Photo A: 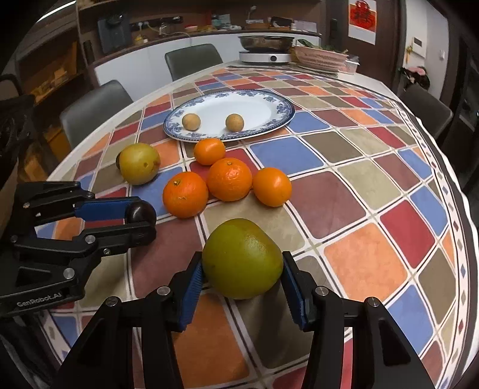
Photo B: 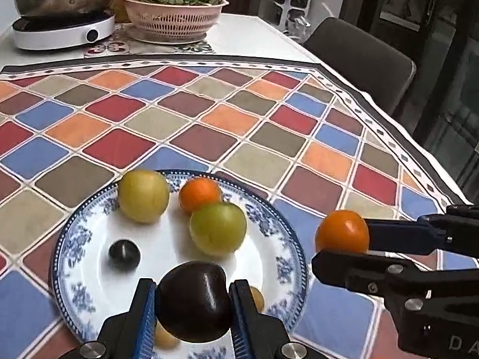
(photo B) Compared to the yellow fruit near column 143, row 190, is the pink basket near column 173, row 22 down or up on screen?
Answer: Up
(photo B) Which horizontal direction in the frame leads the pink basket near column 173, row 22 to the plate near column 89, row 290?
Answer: Left
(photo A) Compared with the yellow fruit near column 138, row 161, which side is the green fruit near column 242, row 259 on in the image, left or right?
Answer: Right
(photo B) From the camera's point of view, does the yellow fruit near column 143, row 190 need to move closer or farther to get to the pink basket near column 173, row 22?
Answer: Farther
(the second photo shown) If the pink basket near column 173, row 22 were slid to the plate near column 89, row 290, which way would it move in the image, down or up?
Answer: Down
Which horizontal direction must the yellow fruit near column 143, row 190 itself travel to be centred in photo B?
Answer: Right
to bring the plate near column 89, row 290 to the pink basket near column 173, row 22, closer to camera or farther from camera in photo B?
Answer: Farther
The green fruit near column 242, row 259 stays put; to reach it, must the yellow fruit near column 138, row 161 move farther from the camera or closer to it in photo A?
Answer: Closer
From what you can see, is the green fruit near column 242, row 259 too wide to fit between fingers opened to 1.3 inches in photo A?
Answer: Yes
